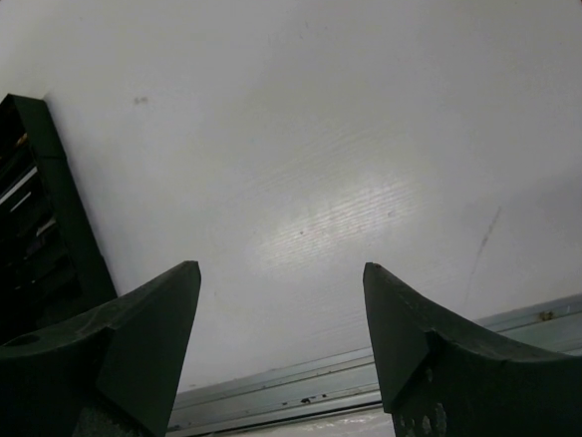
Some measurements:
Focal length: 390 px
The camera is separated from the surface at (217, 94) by 46.3 centimetres.
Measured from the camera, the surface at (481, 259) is 34.5 centimetres away.
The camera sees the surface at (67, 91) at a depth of 59.4 centimetres.
